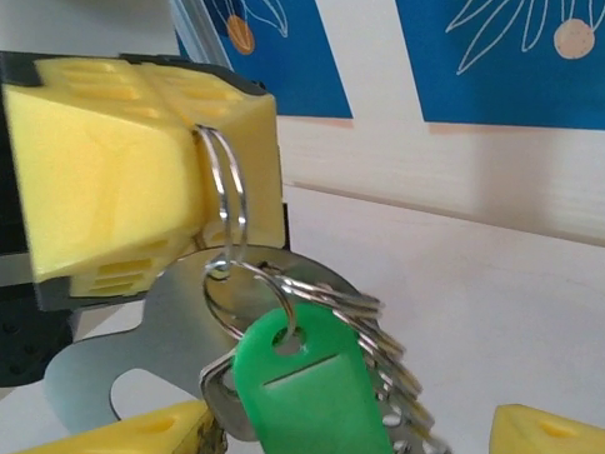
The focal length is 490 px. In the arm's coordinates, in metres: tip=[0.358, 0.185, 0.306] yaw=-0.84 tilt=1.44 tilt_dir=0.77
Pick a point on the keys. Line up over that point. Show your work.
Keys: pixel (309, 419)
Spot straight below the gripper: (356, 425)
Offset right in the picture ~ -0.007 m
Offset up in the picture ~ 0.000 m
Picture right, in the arm's axes = (cos(yaw), sin(yaw)) = (cos(-0.84), sin(-0.84)) = (0.667, -0.745)
Picture up, in the arm's axes = (-sin(yaw), cos(yaw)) = (0.745, 0.667)
Move = offset right * picture right + offset up * picture up = -0.007 * (0.667, -0.745) + 0.000 * (0.745, 0.667) = (-0.005, 0.005) m
Goal = tip + move = (0.358, 0.185) + (-0.005, 0.005) = (0.353, 0.190) m
Distance to move = sqrt((-0.005)**2 + 0.005**2) = 0.007 m
Lined up already (within 0.02 m)? 0.007 < 0.02, so yes
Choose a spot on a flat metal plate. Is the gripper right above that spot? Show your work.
Flat metal plate: pixel (166, 327)
Spot straight below the gripper: (356, 425)
Offset right in the picture ~ -0.034 m
Offset up in the picture ~ 0.016 m
Picture right, in the arm's axes = (cos(yaw), sin(yaw)) = (cos(-0.84), sin(-0.84)) = (0.667, -0.745)
Picture up, in the arm's axes = (-sin(yaw), cos(yaw)) = (0.745, 0.667)
Move = offset right * picture right + offset up * picture up = -0.034 * (0.667, -0.745) + 0.016 * (0.745, 0.667) = (-0.011, 0.036) m
Goal = tip + move = (0.358, 0.185) + (-0.011, 0.036) = (0.347, 0.221) m
Distance to move = sqrt((-0.011)**2 + 0.036**2) = 0.038 m
Lined up (within 0.02 m)? 0.038 >= 0.02, so no
